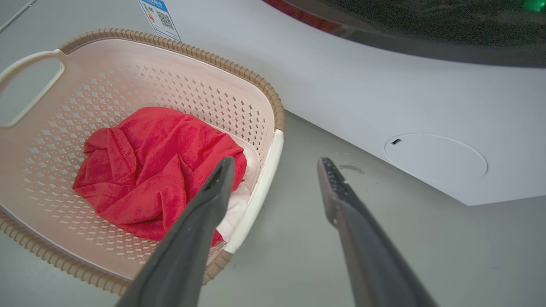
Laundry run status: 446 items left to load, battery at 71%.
The surface at (380, 192) or the surface at (119, 36), farther from camera? -> surface at (380, 192)
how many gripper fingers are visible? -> Two
Is the surface at (290, 183) at less than 20 centimeters from the camera? -> No
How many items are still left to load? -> There are 446 items left to load.
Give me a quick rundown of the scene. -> A pale pink perforated basket with a tan braided-look rim sits on a grey-green floor, with crumpled red fabric and a bit of white material in it. Next to it is a white appliance with a dark curved panel and an oval cover low on its front. Dark gripper fingers reach in from the bottom edge.
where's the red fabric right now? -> In the pink basket
